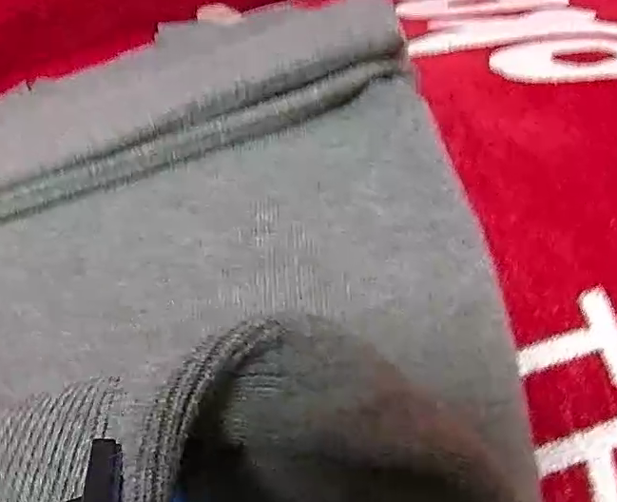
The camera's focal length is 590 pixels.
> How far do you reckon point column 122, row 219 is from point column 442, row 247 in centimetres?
around 12.7 centimetres
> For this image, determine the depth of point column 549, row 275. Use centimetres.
around 17.5 centimetres
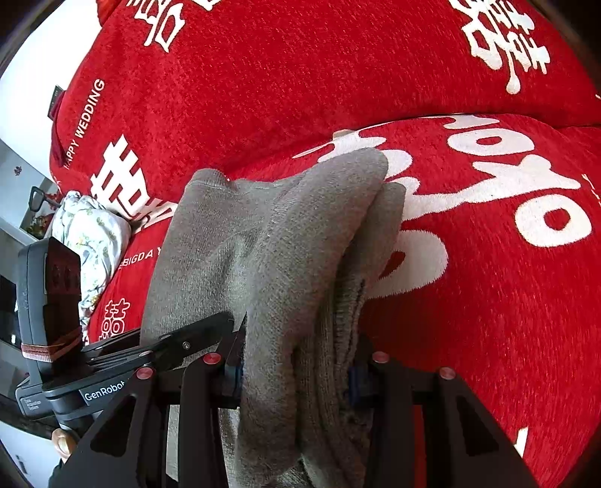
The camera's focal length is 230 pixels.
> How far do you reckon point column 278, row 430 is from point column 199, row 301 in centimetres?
around 10.4 centimetres
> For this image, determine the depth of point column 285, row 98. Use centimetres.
around 25.3 centimetres
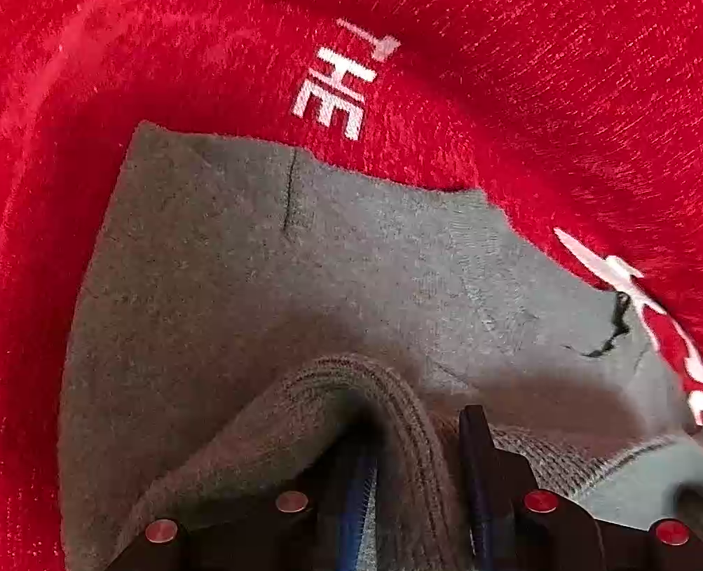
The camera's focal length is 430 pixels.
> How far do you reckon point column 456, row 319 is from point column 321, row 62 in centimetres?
around 14.2 centimetres
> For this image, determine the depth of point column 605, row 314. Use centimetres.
around 23.6 centimetres
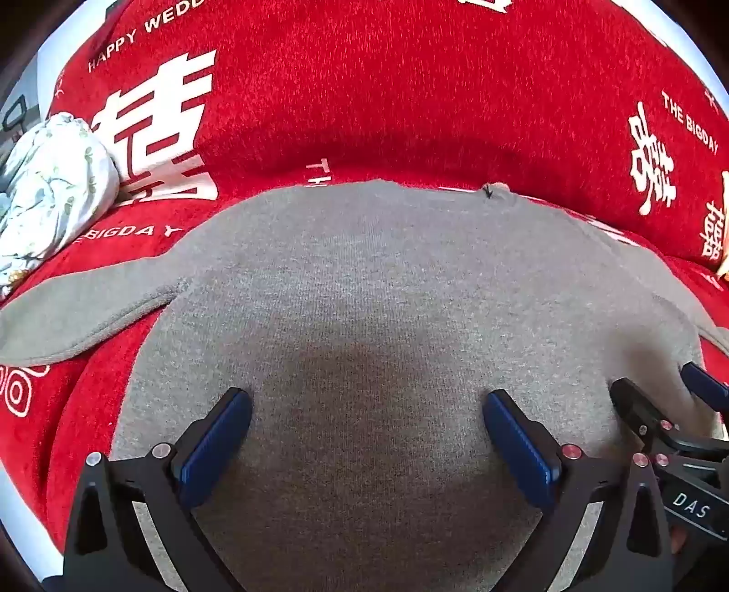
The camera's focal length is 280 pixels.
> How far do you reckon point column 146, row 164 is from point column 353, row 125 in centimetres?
around 35.2 centimetres
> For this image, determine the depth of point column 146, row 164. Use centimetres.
around 31.0 centimetres
